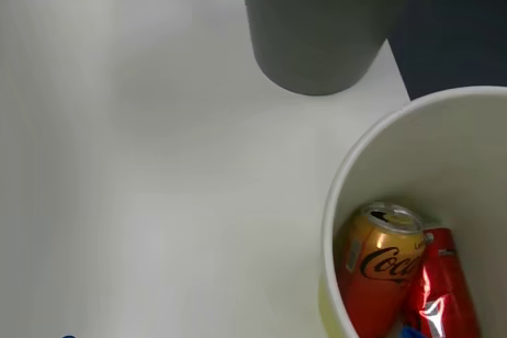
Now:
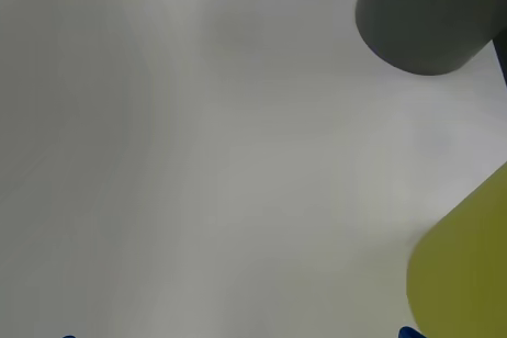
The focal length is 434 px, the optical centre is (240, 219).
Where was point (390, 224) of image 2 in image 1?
[298, 249]
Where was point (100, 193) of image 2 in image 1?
[36, 267]
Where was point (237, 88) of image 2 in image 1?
[148, 145]
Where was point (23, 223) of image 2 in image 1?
out of view
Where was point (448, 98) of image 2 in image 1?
[348, 114]
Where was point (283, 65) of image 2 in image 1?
[189, 113]
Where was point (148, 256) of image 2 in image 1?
[83, 316]
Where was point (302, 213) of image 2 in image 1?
[215, 253]
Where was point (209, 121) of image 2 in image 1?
[125, 182]
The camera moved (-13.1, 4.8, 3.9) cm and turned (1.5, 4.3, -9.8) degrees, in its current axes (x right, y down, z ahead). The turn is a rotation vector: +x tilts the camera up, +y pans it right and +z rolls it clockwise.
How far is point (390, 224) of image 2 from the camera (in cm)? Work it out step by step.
Same point in image 1: (298, 249)
Lens distortion: small
Without the rotation = (298, 249) rotated by (-1.5, -4.3, 9.8) degrees = (258, 267)
Shift in x = 258 − 390 = -132 px
Pixels from centre = 258 − 240 = 18 px
Depth = (focal length × move right − pixels from centre × move ahead) / shift = (434 × (-13.1) − 18 × 3.9) / (-132) = (-5685.4 − 70.2) / (-132) = -5755.6 / (-132) = 43.6 cm
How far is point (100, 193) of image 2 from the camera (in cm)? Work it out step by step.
Same point in image 1: (36, 267)
Lens distortion: small
Without the rotation = (36, 267) rotated by (-1.5, -4.3, 9.8) degrees = (-12, 241)
Shift in x = -12 − 100 = -112 px
Pixels from centre = -12 − 240 = -252 px
Depth = (focal length × move right − pixels from centre × move ahead) / shift = (434 × (-13.1) − (-252) × 3.9) / (-112) = (-5685.4 − (-982.8)) / (-112) = -4702.6 / (-112) = 42.0 cm
